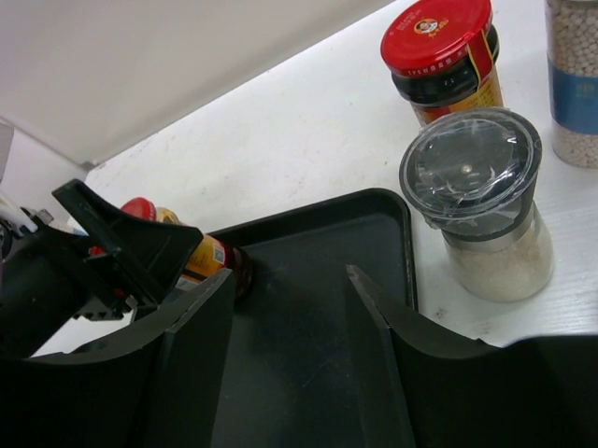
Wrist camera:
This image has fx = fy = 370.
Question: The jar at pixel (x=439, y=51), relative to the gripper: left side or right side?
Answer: right

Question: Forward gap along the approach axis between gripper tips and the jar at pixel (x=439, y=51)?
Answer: 13.0 cm

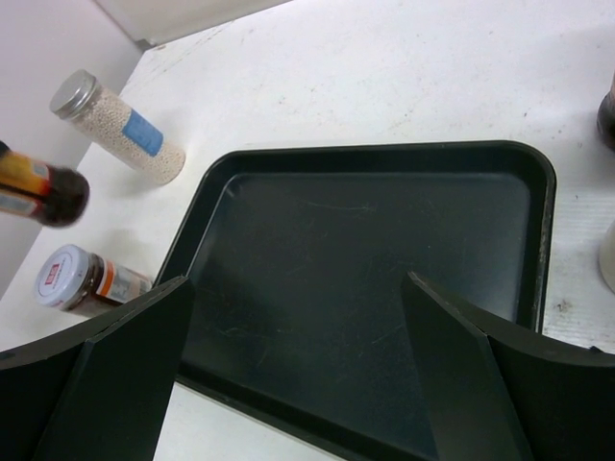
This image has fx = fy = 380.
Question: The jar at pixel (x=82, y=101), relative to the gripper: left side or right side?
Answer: left

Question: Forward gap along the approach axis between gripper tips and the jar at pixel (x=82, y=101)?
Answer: 28.0 cm

